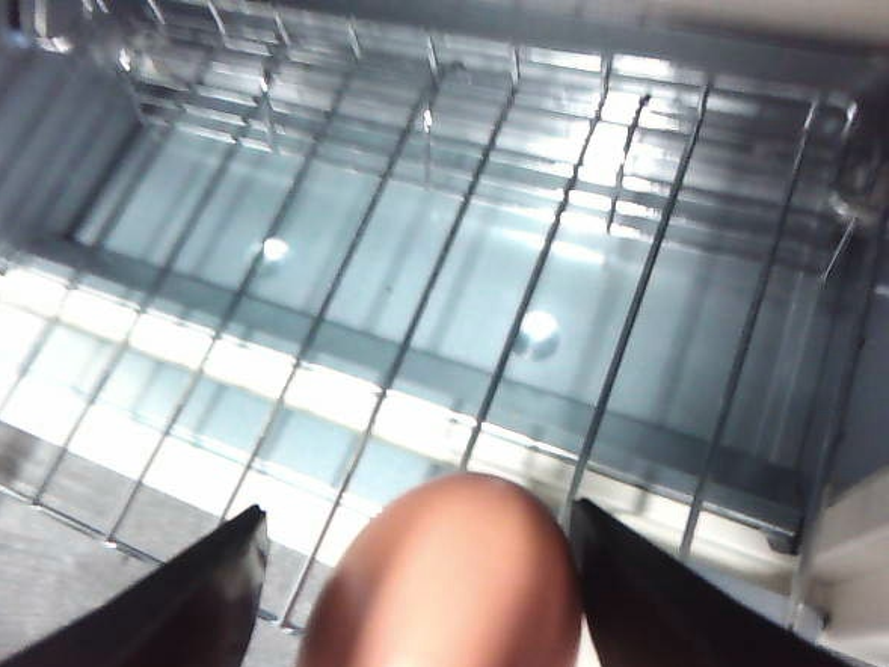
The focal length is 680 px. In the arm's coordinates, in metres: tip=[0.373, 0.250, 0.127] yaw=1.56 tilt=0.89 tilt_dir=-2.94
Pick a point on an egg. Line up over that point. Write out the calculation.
Egg: at (438, 604)
Where the gripper would land: (423, 523)
Gap right in the image ~ 0.007 m
Gap up in the image ~ -0.018 m
Image right, in the arm's axes = (cos(yaw), sin(yaw)) = (cos(1.56), sin(1.56)) = (0.011, 1.000)
Image up, in the arm's axes = (-sin(yaw), cos(yaw)) = (-1.000, 0.011)
Move = gap right * image right + gap up * image up = 0.007 * (0.011, 1.000) + (-0.018) * (-1.000, 0.011) = (0.018, 0.007) m
Goal = tip + move = (0.373, 0.250) + (0.018, 0.007) = (0.391, 0.257) m
Distance to move = sqrt(0.018**2 + 0.007**2) = 0.019 m
Lined up to begin with (within 0.02 m)? 0.019 < 0.02, so yes
